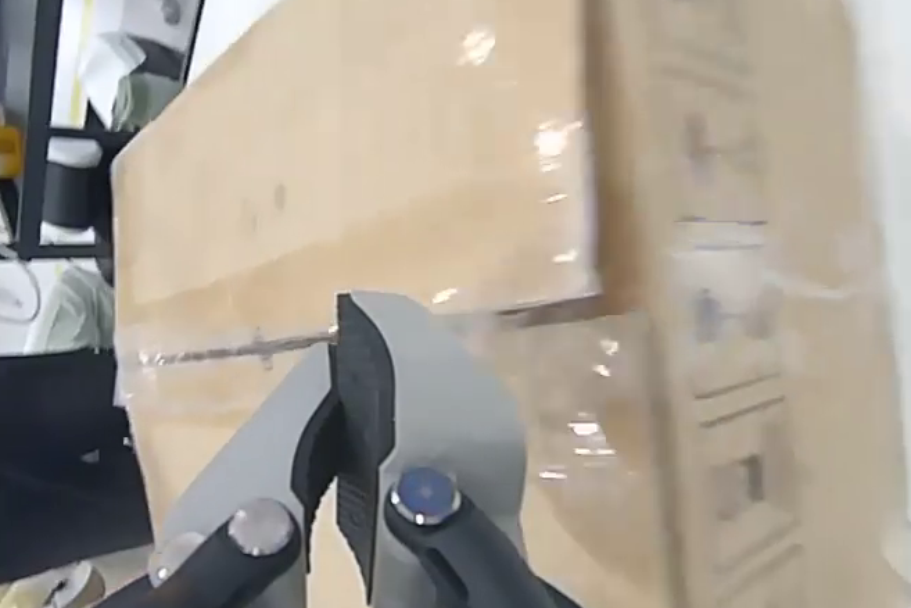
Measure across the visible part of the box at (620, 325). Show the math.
True size ≈ 31.0 cm
Opposite edges: (239, 41), (909, 541)
Apparent size = √((909 - 239)² + (541 - 41)²) = 836 px
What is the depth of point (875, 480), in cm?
21.6
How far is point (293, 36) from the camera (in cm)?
24.1
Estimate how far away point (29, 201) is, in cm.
81.6
